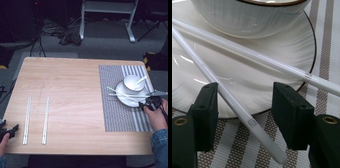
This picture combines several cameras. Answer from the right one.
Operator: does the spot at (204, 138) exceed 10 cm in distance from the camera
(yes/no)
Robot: no
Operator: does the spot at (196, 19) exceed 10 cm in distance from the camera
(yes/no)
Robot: yes
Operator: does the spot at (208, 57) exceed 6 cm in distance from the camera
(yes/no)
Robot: yes
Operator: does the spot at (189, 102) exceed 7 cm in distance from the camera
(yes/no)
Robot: yes
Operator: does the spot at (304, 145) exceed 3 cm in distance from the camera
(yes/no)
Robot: yes
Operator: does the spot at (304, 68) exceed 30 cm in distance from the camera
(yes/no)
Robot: no
